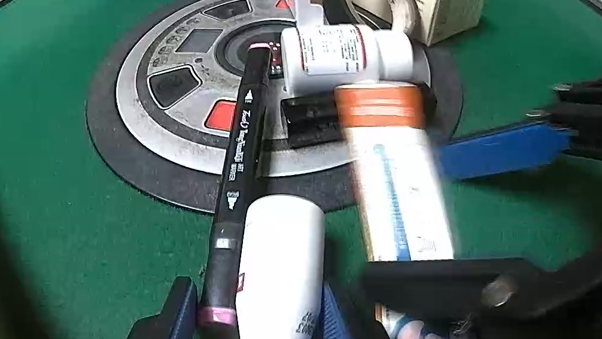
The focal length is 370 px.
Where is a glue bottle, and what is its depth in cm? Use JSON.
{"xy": [282, 277], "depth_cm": 10.3}
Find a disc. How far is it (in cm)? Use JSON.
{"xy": [163, 92], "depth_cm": 20.0}
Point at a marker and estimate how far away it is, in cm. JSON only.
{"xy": [238, 164], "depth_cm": 14.4}
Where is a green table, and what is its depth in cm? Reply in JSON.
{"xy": [20, 61], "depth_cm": 26.0}
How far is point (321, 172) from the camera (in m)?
0.159
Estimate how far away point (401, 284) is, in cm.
9.7
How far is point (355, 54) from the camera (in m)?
0.152
